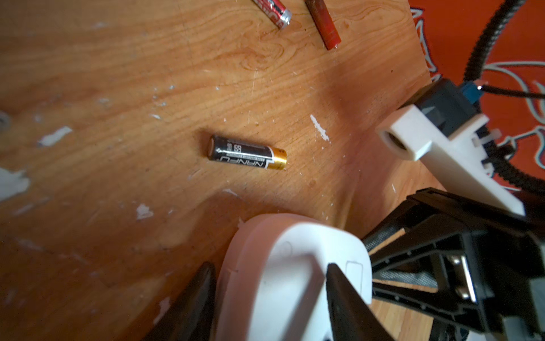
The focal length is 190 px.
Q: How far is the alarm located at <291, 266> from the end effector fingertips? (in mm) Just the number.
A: 19
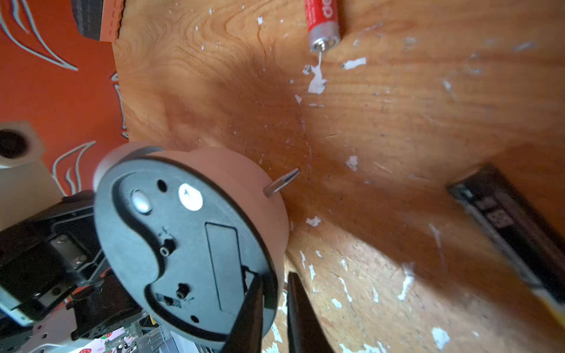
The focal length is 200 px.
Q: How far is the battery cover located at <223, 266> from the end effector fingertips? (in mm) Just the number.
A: 29
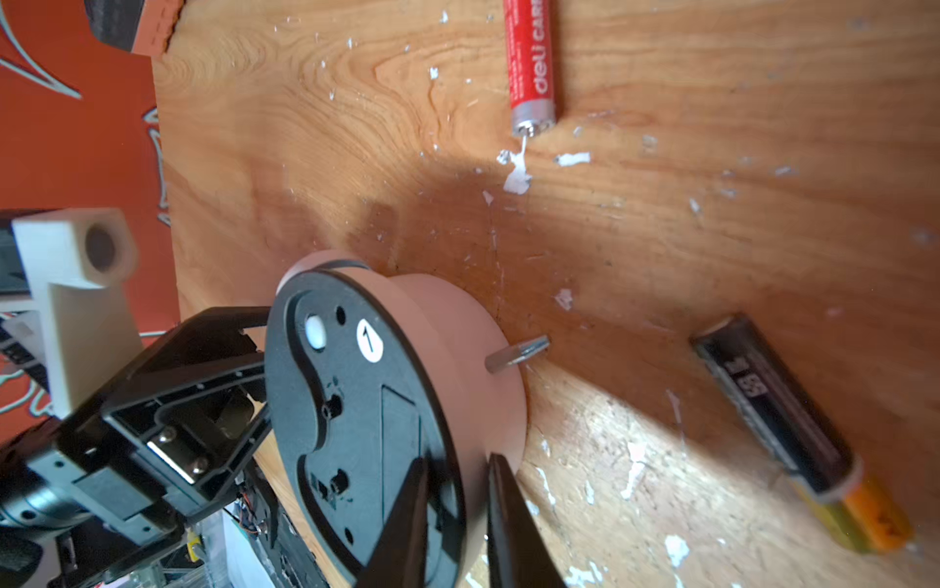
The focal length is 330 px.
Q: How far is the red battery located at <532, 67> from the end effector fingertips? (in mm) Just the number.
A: 114
